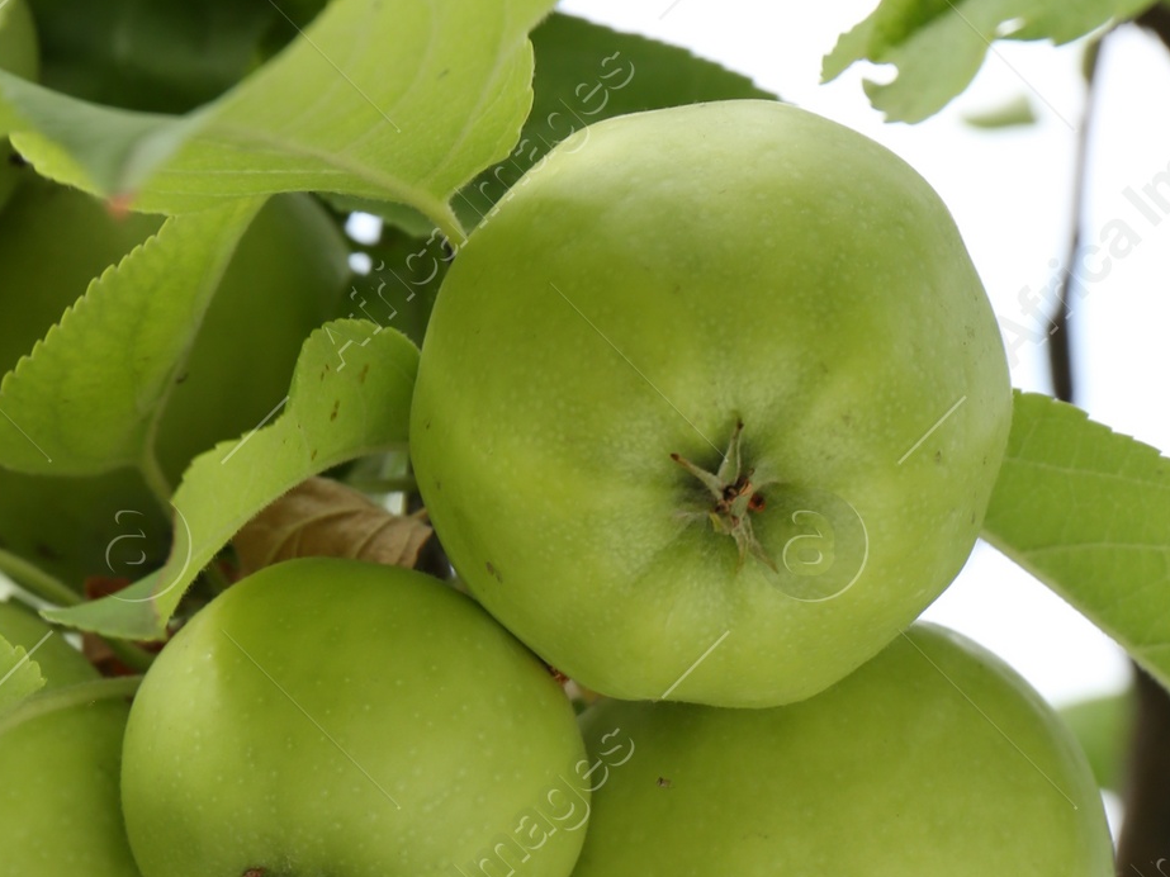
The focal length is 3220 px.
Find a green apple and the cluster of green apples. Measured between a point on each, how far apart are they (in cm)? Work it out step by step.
Green apple: at (710, 407), depth: about 35.6 cm
Cluster of green apples: at (421, 811), depth: about 36.8 cm
Offset across the image: about 5.5 cm
Depth offset = 36.8 - 35.6 = 1.2 cm
Straight-line distance = sqrt(offset across the image^2 + depth offset^2) = sqrt(5.5^2 + 1.2^2) = 5.6 cm
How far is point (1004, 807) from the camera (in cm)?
39.6
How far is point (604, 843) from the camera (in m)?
0.401
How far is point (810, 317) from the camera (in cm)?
35.4
